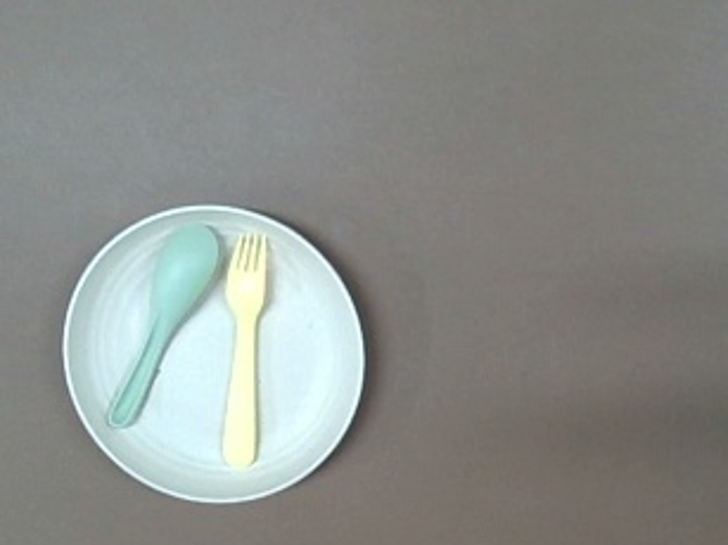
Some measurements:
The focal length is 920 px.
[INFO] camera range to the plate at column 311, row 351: 0.624m
